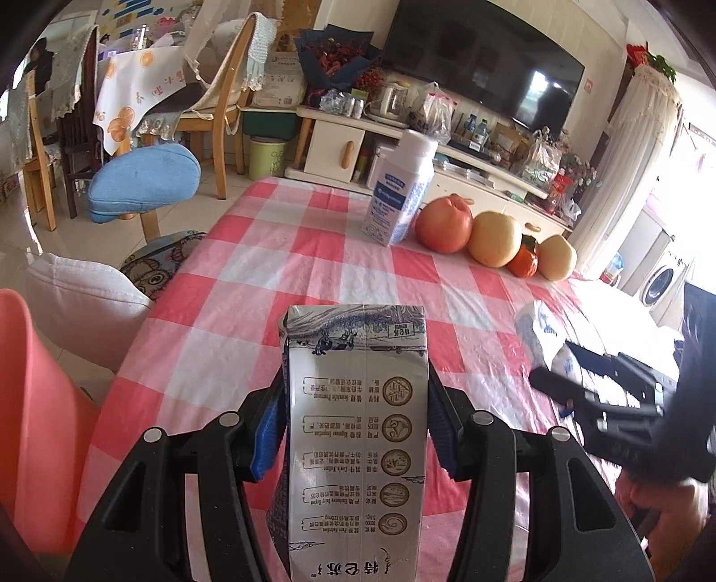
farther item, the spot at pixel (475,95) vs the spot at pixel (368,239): spot at pixel (475,95)
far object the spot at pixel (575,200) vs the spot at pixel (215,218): spot at pixel (575,200)
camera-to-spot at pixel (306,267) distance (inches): 10.2
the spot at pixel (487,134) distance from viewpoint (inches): 49.7
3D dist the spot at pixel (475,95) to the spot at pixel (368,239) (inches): 58.6
